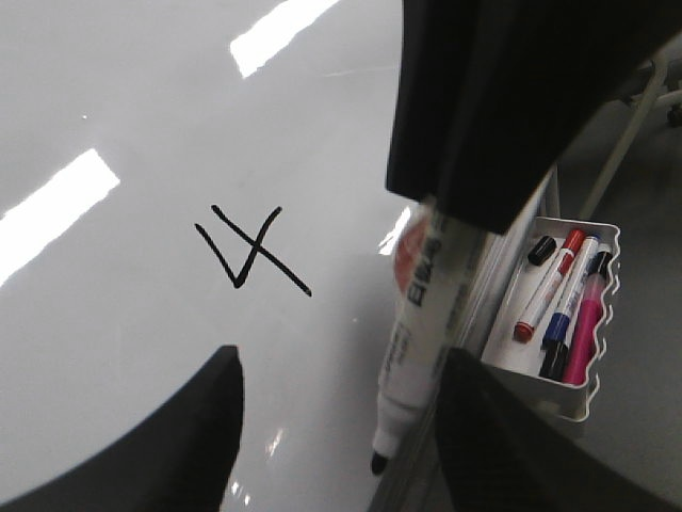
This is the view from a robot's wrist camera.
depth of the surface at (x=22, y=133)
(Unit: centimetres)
22.6 cm
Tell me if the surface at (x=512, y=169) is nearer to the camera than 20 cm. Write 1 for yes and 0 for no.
1
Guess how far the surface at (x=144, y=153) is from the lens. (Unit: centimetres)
24.7 cm
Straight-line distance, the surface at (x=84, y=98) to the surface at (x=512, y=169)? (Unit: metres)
0.209 m
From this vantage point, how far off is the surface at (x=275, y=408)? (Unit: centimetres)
21.2 cm
